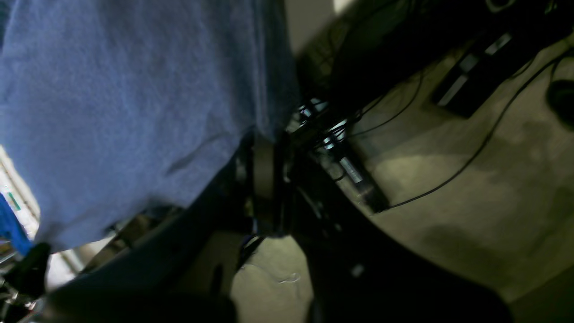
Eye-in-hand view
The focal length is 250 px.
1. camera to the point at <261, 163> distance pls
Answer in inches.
about 3.6 inches
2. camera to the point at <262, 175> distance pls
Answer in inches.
about 3.6 inches
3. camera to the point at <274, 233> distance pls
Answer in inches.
about 3.8 inches
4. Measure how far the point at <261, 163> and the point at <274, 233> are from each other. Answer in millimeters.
about 28 millimeters
